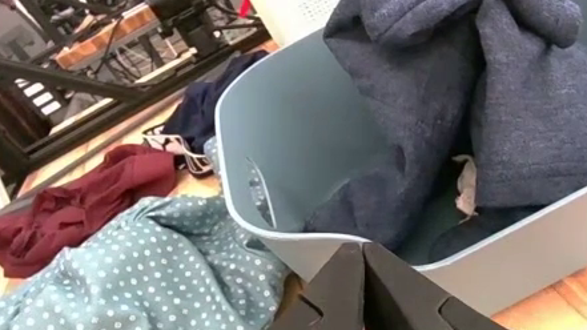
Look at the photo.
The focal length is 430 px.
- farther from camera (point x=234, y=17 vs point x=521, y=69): Point x=234, y=17.
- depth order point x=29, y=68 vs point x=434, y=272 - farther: Point x=29, y=68.
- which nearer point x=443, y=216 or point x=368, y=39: Point x=368, y=39.
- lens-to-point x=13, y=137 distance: 75.7 centimetres.
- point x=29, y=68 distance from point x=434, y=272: 70.5 centimetres.
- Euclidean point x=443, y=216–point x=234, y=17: 60.7 centimetres.
